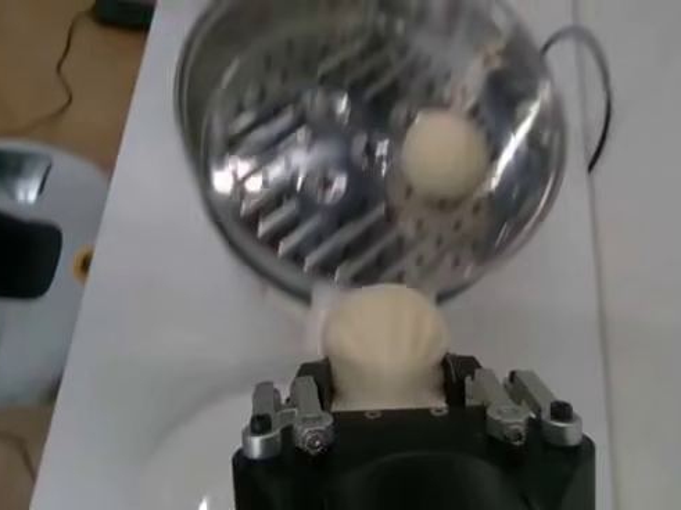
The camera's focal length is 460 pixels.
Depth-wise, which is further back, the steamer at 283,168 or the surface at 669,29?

The surface at 669,29

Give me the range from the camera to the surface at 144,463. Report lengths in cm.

44.6 centimeters

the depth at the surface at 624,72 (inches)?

24.1 inches

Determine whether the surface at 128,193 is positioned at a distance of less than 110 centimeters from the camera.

Yes

